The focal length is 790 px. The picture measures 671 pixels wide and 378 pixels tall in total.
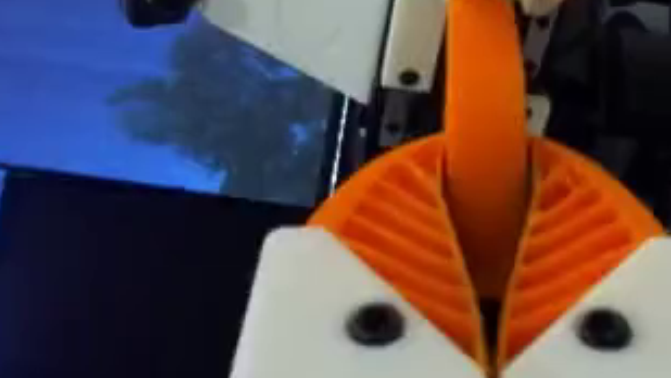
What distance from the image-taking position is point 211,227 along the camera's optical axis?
6.101 ft

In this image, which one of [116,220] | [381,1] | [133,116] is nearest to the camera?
[381,1]

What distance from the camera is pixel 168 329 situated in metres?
1.81

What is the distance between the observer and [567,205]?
0.17 m

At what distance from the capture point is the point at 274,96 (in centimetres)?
260.0

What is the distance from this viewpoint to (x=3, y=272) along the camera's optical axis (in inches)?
71.92

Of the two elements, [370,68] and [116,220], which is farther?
[116,220]

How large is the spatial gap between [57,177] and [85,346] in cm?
36.9

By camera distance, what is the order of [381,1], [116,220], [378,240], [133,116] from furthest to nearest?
1. [133,116]
2. [116,220]
3. [381,1]
4. [378,240]

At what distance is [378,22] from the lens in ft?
0.99

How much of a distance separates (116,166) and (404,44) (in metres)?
2.38

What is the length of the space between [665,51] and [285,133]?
2.19 meters

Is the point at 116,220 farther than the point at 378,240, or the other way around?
the point at 116,220

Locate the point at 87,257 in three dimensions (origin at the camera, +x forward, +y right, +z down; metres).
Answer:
(1.836, -0.517, 0.140)

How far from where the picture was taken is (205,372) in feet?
5.90

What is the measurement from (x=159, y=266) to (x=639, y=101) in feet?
5.06

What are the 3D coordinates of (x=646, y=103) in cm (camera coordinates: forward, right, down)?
(40.4, 16.6, -4.5)

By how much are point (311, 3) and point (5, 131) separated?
96.84 inches

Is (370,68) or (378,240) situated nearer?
(378,240)

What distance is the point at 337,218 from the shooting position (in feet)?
0.56

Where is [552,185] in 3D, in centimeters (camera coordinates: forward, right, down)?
(17.2, 4.8, 0.0)

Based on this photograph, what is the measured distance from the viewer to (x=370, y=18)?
0.30 metres

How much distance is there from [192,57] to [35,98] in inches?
18.54
